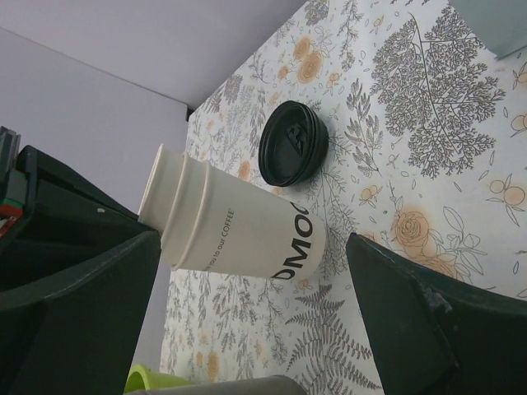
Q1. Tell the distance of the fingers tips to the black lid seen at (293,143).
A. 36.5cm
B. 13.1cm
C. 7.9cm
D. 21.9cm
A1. D.

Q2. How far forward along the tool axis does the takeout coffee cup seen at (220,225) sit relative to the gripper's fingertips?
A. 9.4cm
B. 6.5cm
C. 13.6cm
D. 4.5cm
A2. D.

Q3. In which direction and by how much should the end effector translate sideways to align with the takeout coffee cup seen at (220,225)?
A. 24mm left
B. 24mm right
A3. A.

